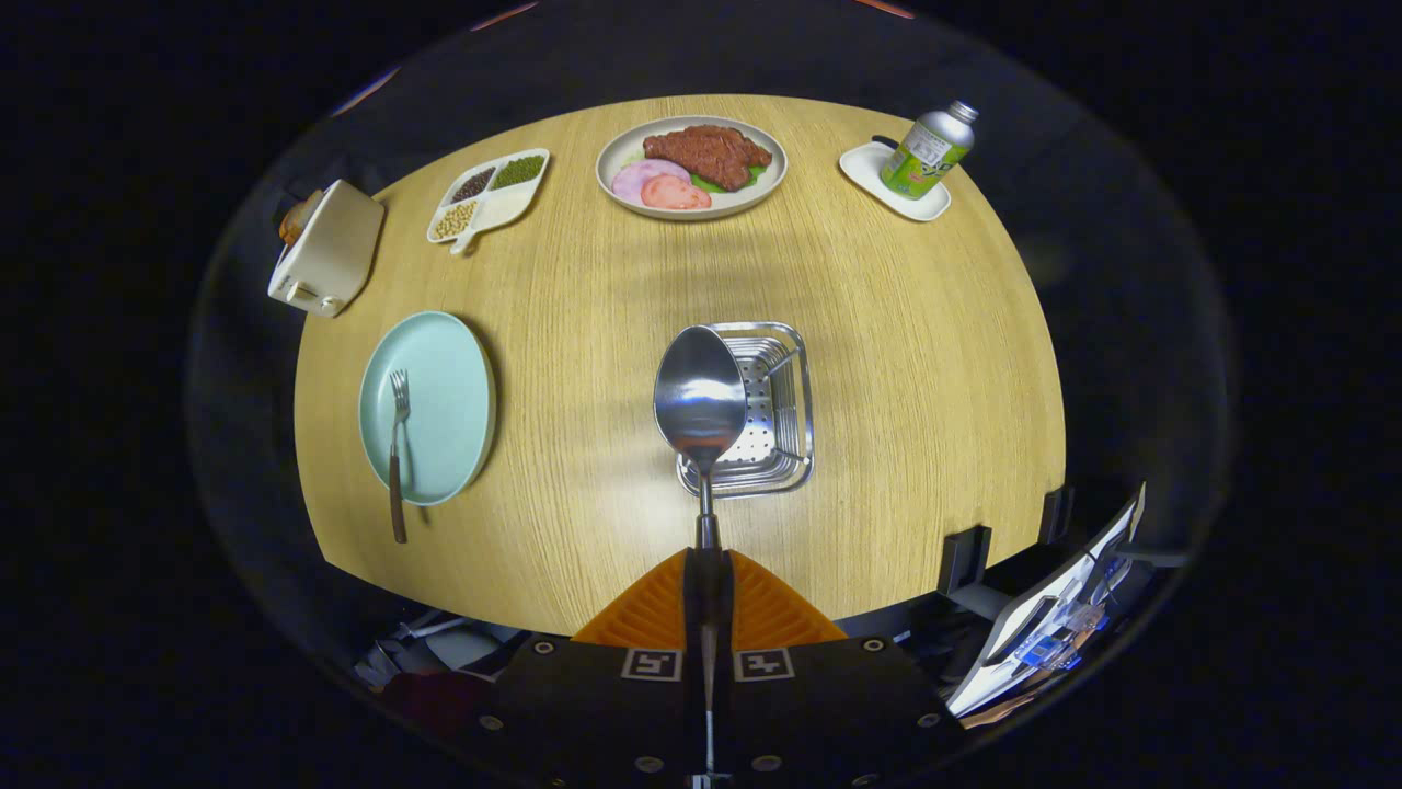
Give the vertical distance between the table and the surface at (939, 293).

0 inches.

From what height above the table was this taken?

11 inches.

